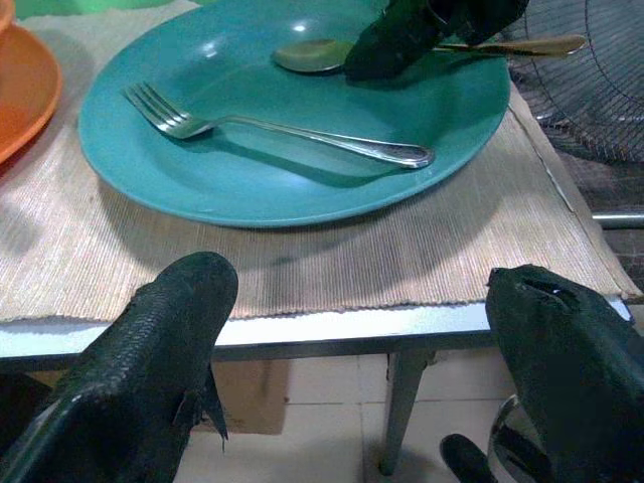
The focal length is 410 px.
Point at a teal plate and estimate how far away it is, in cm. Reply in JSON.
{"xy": [249, 176], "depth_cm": 20.8}
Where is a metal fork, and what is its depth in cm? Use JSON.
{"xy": [168, 118], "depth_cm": 23.2}
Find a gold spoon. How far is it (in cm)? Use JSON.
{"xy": [325, 54], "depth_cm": 26.4}
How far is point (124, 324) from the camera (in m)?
0.066
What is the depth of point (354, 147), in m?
0.191
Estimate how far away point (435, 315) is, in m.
0.161
